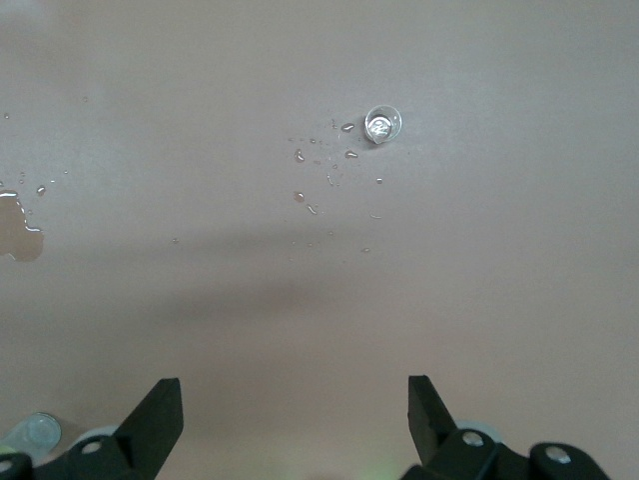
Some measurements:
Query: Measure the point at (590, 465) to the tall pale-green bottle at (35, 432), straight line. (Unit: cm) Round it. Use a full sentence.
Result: From the point at (590, 465) to the tall pale-green bottle at (35, 432) it is 88 centimeters.
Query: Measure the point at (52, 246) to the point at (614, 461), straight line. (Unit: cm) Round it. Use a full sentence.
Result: From the point at (52, 246) to the point at (614, 461) it is 104 centimeters.
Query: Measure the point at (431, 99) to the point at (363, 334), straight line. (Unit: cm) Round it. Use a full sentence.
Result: From the point at (431, 99) to the point at (363, 334) it is 39 centimeters.
